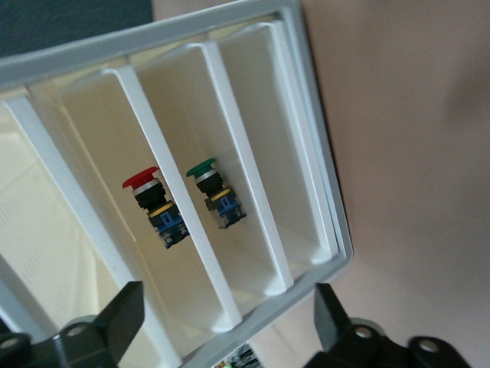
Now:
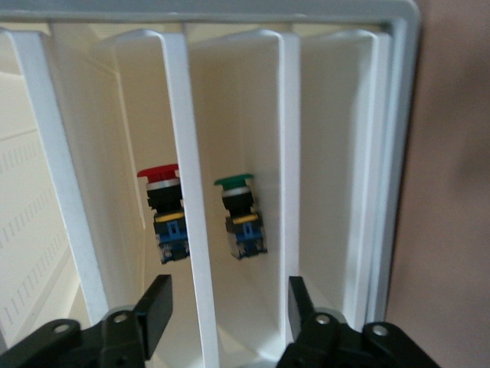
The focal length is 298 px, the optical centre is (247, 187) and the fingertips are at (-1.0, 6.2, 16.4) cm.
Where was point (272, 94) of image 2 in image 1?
[210, 89]
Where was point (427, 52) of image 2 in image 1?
[312, 26]
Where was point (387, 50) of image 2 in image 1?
[283, 32]
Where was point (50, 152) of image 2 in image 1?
[59, 181]
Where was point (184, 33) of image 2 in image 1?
[130, 63]
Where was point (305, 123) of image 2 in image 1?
[243, 104]
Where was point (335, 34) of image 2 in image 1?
[242, 30]
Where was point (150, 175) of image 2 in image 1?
[133, 183]
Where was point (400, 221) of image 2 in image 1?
[336, 157]
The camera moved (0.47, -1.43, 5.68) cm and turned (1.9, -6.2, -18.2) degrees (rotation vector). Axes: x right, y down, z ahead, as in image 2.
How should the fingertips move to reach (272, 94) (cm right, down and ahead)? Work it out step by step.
In image 1: (210, 89)
Lens distortion: small
With the camera's turn undone = (210, 89) rotated by (-1.9, 6.2, 18.2) degrees = (273, 98)
Shift in y = 98 - 94 = 4 px, too small to triangulate
Depth by eye ≈ 20.6 cm
Right of the camera = (x - centre x) * depth / focal length = (272 - 247) * 20.6 / 298 = 1.7 cm
Down from the camera = (y - centre y) * depth / focal length = (94 - 187) * 20.6 / 298 = -6.4 cm
Offset = (right, down, depth) - fingertips = (1.7, -6.4, 20.6) - (-1.0, 6.2, 16.4) = (2.7, -12.6, 4.2) cm
Between the fingers? no
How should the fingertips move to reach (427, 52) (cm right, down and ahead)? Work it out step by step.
In image 1: (312, 26)
Lens distortion: small
With the camera's turn undone = (312, 26) rotated by (-1.9, 6.2, 18.2) degrees = (392, 66)
Shift in x = 392 - 427 = -35 px
Pixels from centre = 392 - 247 = 145 px
Depth = (focal length * move right - pixels from centre * move ahead) / shift = (298 * 0.47 - 145 * 5.68) / (-35) = (140.06 - 823.6) / (-35) = -683.54 / (-35) = 19.5 cm
Right of the camera ≈ 12.0 cm
Down from the camera ≈ -8.9 cm
Offset = (right, down, depth) - fingertips = (12.0, -8.9, 19.5) - (-1.0, 6.2, 16.4) = (13.0, -15.1, 3.1) cm
Between the fingers? no
